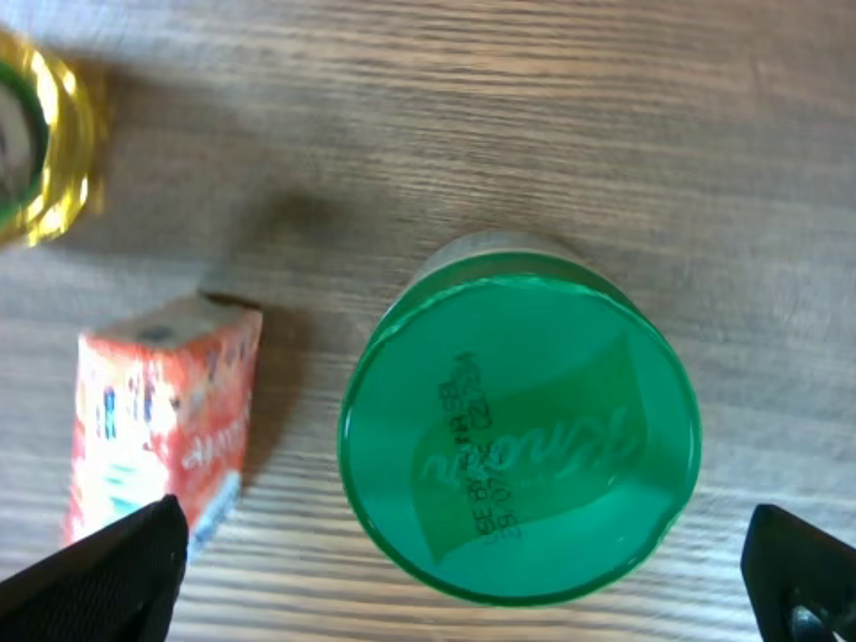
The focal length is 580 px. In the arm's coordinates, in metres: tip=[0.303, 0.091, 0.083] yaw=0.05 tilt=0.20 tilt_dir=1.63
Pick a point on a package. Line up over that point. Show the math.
Package: pixel (163, 393)
Going straight down, the gripper lands at: (464, 491)
Offset right in the image ~ -0.073 m
Offset up in the image ~ 0.008 m
Image right, in the arm's axes = (cos(yaw), sin(yaw)) = (cos(0.05), sin(0.05)) = (0.999, 0.050)
Image up, in the arm's axes = (-sin(yaw), cos(yaw)) = (-0.050, 0.999)
Move = offset right * image right + offset up * image up = -0.073 * (0.999, 0.050) + 0.008 * (-0.050, 0.999) = (-0.073, 0.004) m
Goal = tip + move = (0.303, 0.091) + (-0.073, 0.004) = (0.230, 0.095) m
Distance to move = sqrt((-0.073)**2 + 0.004**2) = 0.073 m
Lined up before the move (within 0.02 m)? 0.073 >= 0.02, so no
